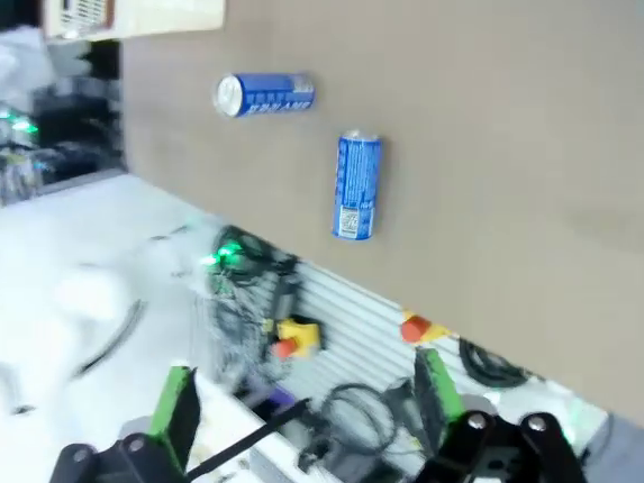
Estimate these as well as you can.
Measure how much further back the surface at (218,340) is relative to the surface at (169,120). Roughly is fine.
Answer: 396 millimetres
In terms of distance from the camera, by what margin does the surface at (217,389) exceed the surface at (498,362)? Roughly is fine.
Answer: 492 millimetres
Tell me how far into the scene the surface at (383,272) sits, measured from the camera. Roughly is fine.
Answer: 553 millimetres
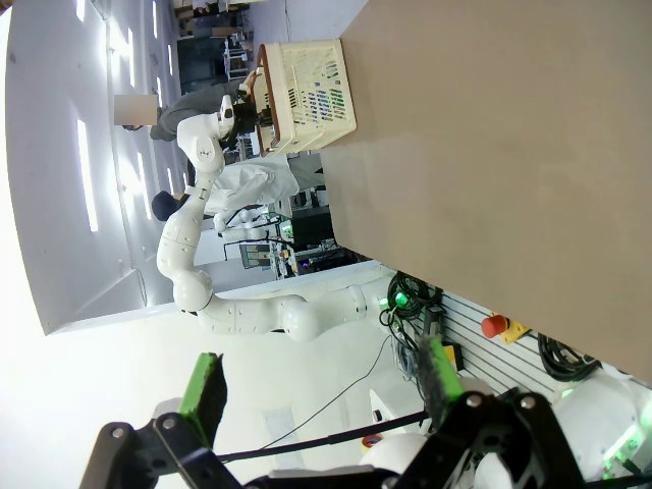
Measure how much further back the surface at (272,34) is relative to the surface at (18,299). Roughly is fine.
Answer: 2441 millimetres
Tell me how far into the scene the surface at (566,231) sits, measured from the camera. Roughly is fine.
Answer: 357 millimetres
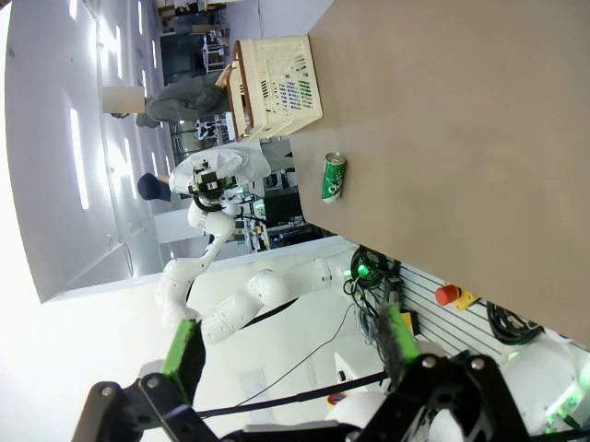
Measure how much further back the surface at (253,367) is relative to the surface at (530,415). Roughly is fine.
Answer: 1488 millimetres
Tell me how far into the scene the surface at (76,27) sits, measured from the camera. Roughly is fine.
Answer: 2502 millimetres
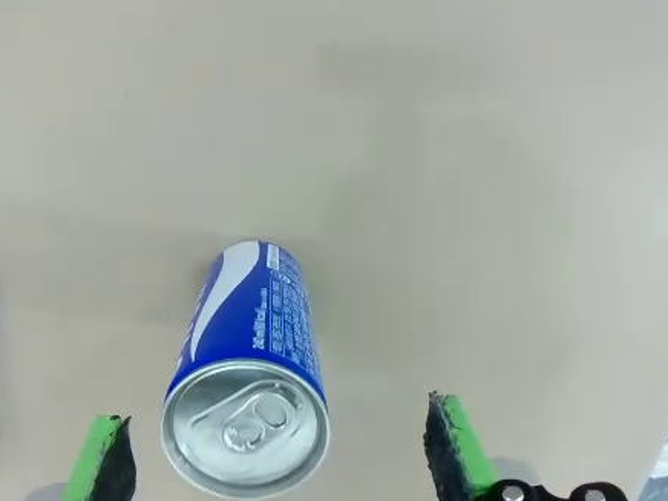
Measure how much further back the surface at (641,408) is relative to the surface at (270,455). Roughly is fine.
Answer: 177 millimetres
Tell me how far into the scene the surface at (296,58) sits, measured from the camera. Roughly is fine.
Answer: 261 millimetres
